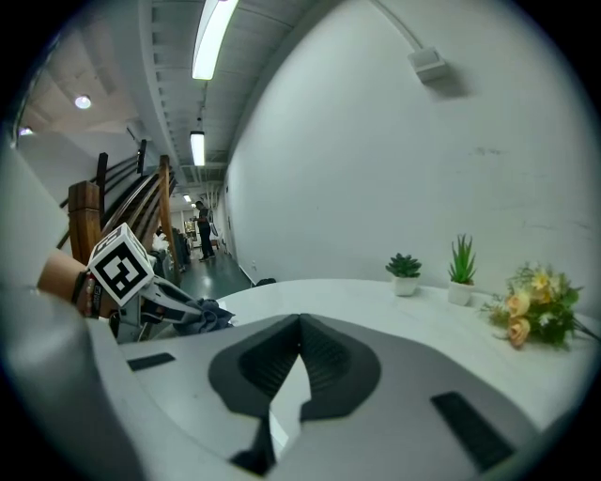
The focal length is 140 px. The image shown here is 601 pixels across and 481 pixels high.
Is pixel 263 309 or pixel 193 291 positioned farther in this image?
pixel 193 291

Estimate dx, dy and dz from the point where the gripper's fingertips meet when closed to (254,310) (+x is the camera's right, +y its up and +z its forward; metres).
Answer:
(-0.091, -0.088, 0.164)

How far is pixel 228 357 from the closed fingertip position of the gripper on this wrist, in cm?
6.5

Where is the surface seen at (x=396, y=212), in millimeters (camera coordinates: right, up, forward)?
(264, 83, 344)

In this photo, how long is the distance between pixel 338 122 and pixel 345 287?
0.58 metres

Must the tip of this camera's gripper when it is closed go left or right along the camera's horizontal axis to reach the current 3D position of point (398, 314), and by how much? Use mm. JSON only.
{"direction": "right", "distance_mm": 183}

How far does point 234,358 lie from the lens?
4.6 centimetres

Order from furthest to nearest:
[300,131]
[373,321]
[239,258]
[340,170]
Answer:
[239,258]
[300,131]
[340,170]
[373,321]

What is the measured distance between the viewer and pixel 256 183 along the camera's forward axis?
123.2 centimetres

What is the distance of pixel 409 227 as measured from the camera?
12.60 inches

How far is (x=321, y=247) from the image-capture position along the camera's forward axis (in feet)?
2.05

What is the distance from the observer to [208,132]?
1.81 metres

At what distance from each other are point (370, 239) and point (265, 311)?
14.44 inches

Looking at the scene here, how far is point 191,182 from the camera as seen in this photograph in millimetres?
3388

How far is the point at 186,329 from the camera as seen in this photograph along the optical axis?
0.17 m

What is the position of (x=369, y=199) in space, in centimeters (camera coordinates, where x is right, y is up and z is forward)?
(21.3, 13.5, 40.6)

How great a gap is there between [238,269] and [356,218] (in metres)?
2.63

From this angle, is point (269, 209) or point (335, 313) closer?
point (335, 313)

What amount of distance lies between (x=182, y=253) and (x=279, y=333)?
4.31m

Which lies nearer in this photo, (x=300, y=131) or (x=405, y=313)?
(x=405, y=313)

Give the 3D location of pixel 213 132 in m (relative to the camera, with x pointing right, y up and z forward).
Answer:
(-1.522, 1.913, 1.862)

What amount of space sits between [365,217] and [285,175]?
570 mm

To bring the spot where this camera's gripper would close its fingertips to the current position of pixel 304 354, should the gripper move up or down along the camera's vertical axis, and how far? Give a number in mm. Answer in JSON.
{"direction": "down", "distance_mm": 31}

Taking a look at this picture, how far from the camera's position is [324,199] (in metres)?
0.57

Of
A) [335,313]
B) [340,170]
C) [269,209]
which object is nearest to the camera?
[335,313]

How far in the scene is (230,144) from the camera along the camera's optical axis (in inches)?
92.79

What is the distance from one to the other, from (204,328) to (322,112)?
80.1cm
